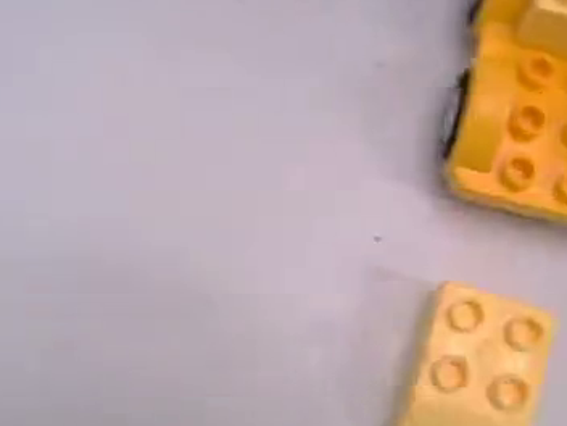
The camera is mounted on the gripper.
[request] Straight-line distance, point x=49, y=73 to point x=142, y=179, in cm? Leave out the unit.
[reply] 4.6
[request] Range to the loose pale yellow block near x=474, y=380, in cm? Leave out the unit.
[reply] 15.7
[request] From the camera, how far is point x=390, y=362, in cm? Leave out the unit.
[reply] 17.9
